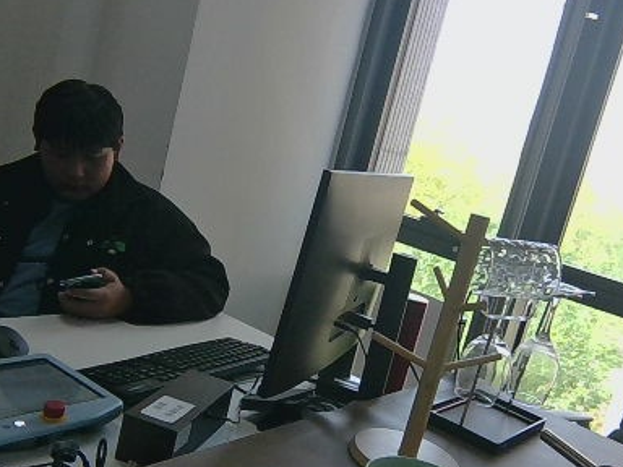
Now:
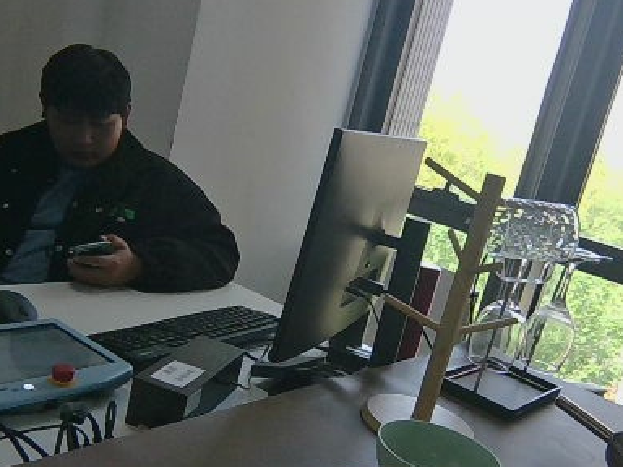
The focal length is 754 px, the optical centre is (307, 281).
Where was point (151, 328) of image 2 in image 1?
[141, 361]
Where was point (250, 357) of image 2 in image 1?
[240, 390]
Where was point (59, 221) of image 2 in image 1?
[50, 253]
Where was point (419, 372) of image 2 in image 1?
[406, 406]
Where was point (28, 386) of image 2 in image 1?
[19, 423]
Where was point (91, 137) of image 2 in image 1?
[83, 170]
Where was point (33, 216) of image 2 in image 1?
[24, 248]
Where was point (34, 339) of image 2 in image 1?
[25, 375]
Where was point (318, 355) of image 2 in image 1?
[307, 388]
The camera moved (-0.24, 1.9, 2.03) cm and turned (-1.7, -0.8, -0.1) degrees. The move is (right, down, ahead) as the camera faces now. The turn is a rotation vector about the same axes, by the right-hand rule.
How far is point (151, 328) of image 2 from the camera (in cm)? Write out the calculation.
In image 1: (141, 361)
Lens distortion: small
Without the rotation = (141, 361) rotated by (1.7, 0.8, 0.1) degrees = (152, 338)
Shift in y = 338 − 328 = 10 px
Pixels from centre = 338 − 281 = 57 px
Depth = (focal length × move down − pixels from centre × move ahead) ÷ shift = (754 × 1.9 − 57 × 2.03) ÷ 10 = (1432.6 − 115.71) ÷ 10 = 1316.89 ÷ 10 = 131.7 cm
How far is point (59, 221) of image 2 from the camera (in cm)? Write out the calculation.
In image 1: (50, 253)
Lens distortion: small
Without the rotation = (50, 253) rotated by (1.7, 0.8, 0.1) degrees = (61, 230)
Shift in y = 230 − 221 = 9 px, too small to triangulate
Estimated depth ≈ 167.4 cm
